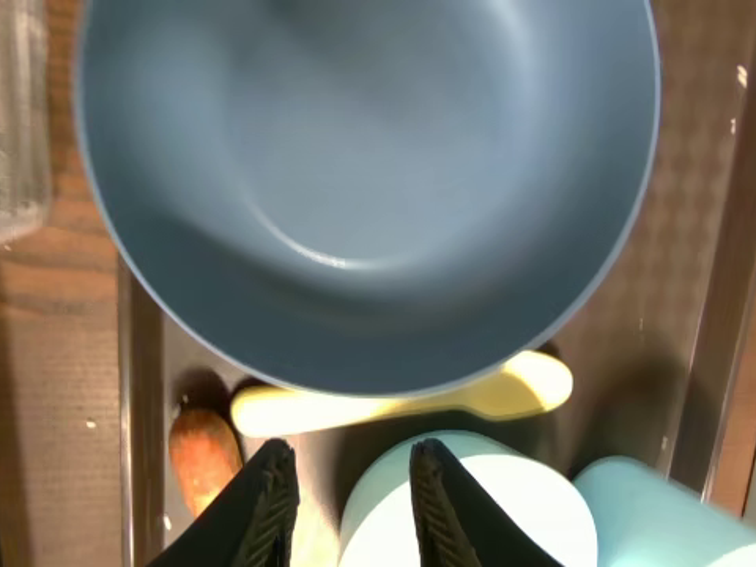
In the frame, the blue plate located at (361, 175) relative to the carrot is on the right.
From the camera's view, relative to the carrot, the bowl located at (541, 507) is on the right.
Along the image's vertical axis, the carrot is displaced from the blue plate located at (361, 175) in this direction: down.
The answer for where the blue plate located at (361, 175) is vertically in the image relative to the bowl located at (541, 507) is up.
